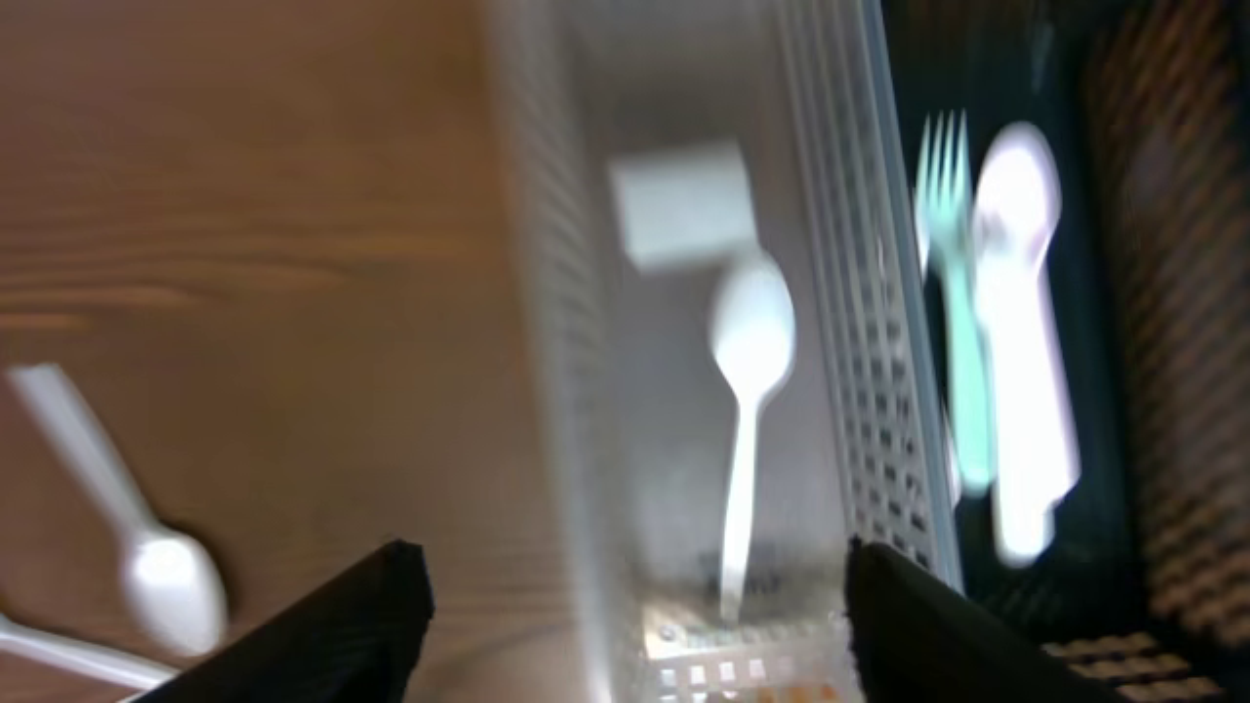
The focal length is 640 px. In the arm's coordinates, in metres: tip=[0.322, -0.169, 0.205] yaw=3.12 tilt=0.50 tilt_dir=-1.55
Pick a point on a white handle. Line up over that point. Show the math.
White handle: at (59, 409)
Spot straight below the gripper: (639, 440)
Offset right in the image ≈ -0.296 m
Offset up in the image ≈ 0.012 m
Image right, in the arm's axes = (cos(yaw), sin(yaw)) = (cos(3.12), sin(3.12)) = (-1.000, 0.022)
Image up, in the arm's axes = (-sin(yaw), cos(yaw)) = (-0.022, -1.000)
Move = offset right × image right + offset up × image up = -0.296 × (-1.000, 0.022) + 0.012 × (-0.022, -1.000) = (0.296, -0.019) m
Target = tip + move = (0.322, -0.169) + (0.296, -0.019) = (0.618, -0.188) m
Length of the move = √(0.296² + (-0.019)²) = 0.297 m
Lined up before the move (within 0.02 m)? 0.297 ≥ 0.02, so no
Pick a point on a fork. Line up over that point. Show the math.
Fork: at (944, 182)
Spot straight below the gripper: (639, 440)
Offset right in the image ≈ 0.141 m
Offset up in the image ≈ 0.123 m
Image right, in the arm's axes = (cos(yaw), sin(yaw)) = (cos(3.12), sin(3.12)) = (-1.000, 0.022)
Image up, in the arm's axes = (-sin(yaw), cos(yaw)) = (-0.022, -1.000)
Move = offset right × image right + offset up × image up = 0.141 × (-1.000, 0.022) + 0.123 × (-0.022, -1.000) = (-0.144, -0.120) m
Target = tip + move = (0.322, -0.169) + (-0.144, -0.120) = (0.178, -0.289) m
Length of the move = √((-0.144)² + (-0.120)²) = 0.187 m
Lined up before the move (within 0.02 m)? 0.187 ≥ 0.02, so no
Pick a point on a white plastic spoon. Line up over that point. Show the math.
White plastic spoon: at (88, 661)
Spot straight below the gripper: (639, 440)
Offset right in the image ≈ -0.279 m
Offset up in the image ≈ -0.116 m
Image right, in the arm's axes = (cos(yaw), sin(yaw)) = (cos(3.12), sin(3.12)) = (-1.000, 0.022)
Image up, in the arm's axes = (-sin(yaw), cos(yaw)) = (-0.022, -1.000)
Move = offset right × image right + offset up × image up = -0.279 × (-1.000, 0.022) + (-0.116) × (-0.022, -1.000) = (0.282, 0.110) m
Target = tip + move = (0.322, -0.169) + (0.282, 0.110) = (0.604, -0.059) m
Length of the move = √(0.282² + 0.110²) = 0.303 m
Lined up before the move (within 0.02 m)? 0.303 ≥ 0.02, so no
